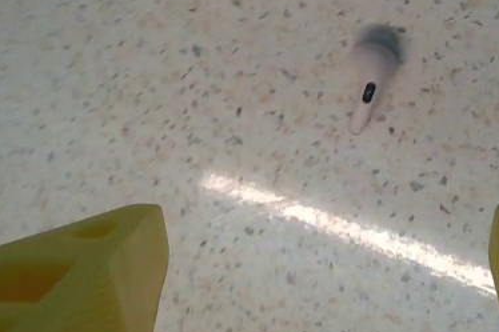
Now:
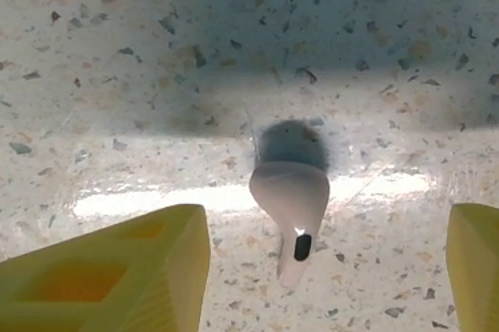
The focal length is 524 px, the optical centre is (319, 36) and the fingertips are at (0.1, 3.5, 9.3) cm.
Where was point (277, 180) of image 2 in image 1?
[366, 49]
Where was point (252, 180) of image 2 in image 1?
[351, 54]
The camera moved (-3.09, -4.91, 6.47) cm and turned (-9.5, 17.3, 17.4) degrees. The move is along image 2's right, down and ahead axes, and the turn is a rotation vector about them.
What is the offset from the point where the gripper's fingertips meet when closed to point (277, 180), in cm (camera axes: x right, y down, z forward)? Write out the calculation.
Same point in image 1: (366, 49)
Lens distortion: small
Corrected for the turn = (366, 49) rotated by (9.5, -17.3, -17.4) degrees = (196, -29)
Disparity in y = -29 - 180 = -209 px
Pixels from centre = -29 - 36 = -65 px
Depth = (focal length * move down - pixels from centre * move ahead) / disparity = (524 * (-4.91) - (-65) * 6.47) / (-209) = (-2572.84 - (-420.55)) / (-209) = -2152.29 / (-209) = 10.3 cm
Right of the camera = (x - centre x) * depth / focal length = (277 - 319) * 10.3 / 524 = -0.8 cm
Down from the camera = (y - centre y) * depth / focal length = (180 - 36) * 10.3 / 524 = 2.8 cm
Offset = (right, down, depth) - fingertips = (-0.8, 2.8, 10.3) - (0.1, 3.5, 9.3) = (-0.9, -0.7, 1.0) cm
Is that point where the fingertips would close? maybe
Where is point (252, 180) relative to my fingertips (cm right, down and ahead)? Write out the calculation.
Same point in image 1: (351, 54)
Lens distortion: small
Corrected for the turn = (351, 54) rotated by (9.5, -17.3, -17.4) degrees = (183, -19)
Disparity in y = -19 - 180 = -199 px
Pixels from centre = -19 - 36 = -55 px
Depth = (focal length * move down - pixels from centre * move ahead) / disparity = (524 * (-4.91) - (-55) * 6.47) / (-199) = (-2572.84 - (-355.85)) / (-199) = -2216.99 / (-199) = 11.1 cm
Right of the camera = (x - centre x) * depth / focal length = (252 - 319) * 11.1 / 524 = -1.4 cm
Down from the camera = (y - centre y) * depth / focal length = (180 - 36) * 11.1 / 524 = 3.1 cm
Offset = (right, down, depth) - fingertips = (-1.4, 3.1, 11.1) - (0.1, 3.5, 9.3) = (-1.5, -0.4, 1.8) cm
Is that point where the fingertips would close? no
